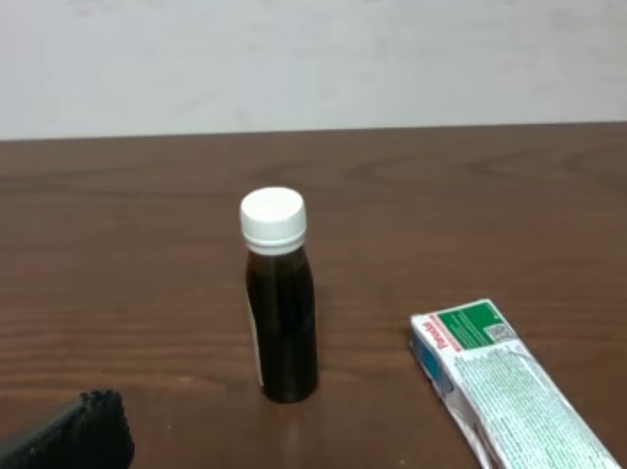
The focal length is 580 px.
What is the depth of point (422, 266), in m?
0.413
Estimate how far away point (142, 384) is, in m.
0.316
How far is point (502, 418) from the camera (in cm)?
26.2
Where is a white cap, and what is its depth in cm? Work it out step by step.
Location: (273, 218)
Endpoints: (273, 188), (273, 253)
Size in the image = 253 - 188 = 65 px
Physical size ≈ 3.1 cm
Depth = focal length · physical size / size in the image = 580 · 3.1 / 65 = 27.7 cm
